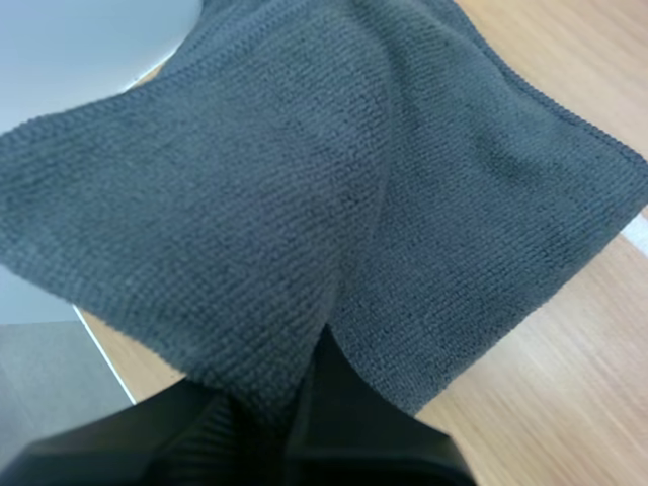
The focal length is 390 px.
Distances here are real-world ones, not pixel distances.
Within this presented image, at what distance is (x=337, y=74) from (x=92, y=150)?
81mm

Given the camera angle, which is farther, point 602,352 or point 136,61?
point 136,61

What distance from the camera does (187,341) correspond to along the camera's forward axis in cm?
9.2

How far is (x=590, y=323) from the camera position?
16.5cm

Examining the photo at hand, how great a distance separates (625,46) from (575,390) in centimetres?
16.1

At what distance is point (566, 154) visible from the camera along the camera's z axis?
0.170 metres

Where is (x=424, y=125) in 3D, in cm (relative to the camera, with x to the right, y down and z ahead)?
(4.0, -5.0, 16.9)

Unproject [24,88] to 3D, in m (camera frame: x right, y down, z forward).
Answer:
(-0.134, -0.067, 0.171)

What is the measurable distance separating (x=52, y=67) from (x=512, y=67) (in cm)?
21.1

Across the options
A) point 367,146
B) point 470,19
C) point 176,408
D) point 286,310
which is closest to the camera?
point 176,408

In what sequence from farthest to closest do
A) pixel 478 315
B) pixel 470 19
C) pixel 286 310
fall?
pixel 470 19 > pixel 478 315 > pixel 286 310

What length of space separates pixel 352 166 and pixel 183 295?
2.71 inches

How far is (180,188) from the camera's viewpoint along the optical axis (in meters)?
0.104

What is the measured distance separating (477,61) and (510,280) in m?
0.100

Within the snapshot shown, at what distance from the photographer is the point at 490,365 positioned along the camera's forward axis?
16.7 centimetres

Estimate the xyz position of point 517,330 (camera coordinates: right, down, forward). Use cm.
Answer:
(8.0, 3.9, 16.8)

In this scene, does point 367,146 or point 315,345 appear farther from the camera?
point 367,146

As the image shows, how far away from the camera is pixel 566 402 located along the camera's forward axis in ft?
0.529

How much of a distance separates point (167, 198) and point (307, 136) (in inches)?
1.93

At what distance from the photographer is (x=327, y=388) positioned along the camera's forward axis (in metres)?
0.079

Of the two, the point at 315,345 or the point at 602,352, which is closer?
the point at 315,345

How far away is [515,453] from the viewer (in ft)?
0.525

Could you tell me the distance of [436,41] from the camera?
0.557 ft
